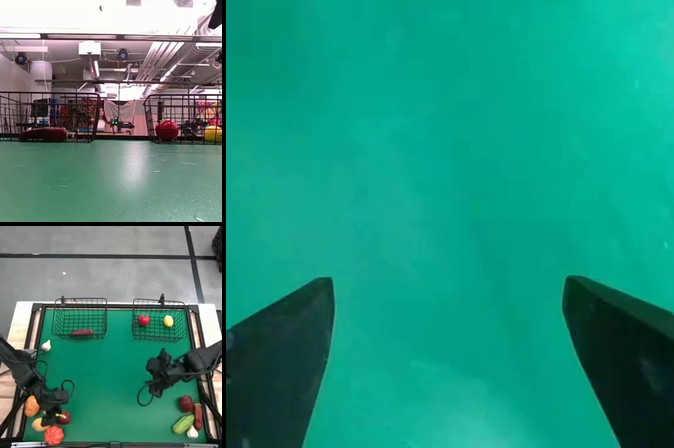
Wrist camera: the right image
### How far does the point at (294, 275) sit from the green mat at pixel (447, 287)?
4.8 inches

### What depth would a depth sensor at the camera report for the green mat at pixel (447, 287)?
12.4 inches

### What depth would a depth sensor at the camera report for the point at (294, 275)?
12.4 inches

### Is the gap between the camera and the point at (524, 100) smaller than 20 inches?
yes

### What's the length of the vector from the point at (502, 79) to the point at (247, 430)?
13.4 inches

### In this picture, how far from the camera is the point at (667, 238)?
12.8 inches

### Compare the depth of the point at (475, 417) and the point at (502, 79). Which is farther?
the point at (502, 79)

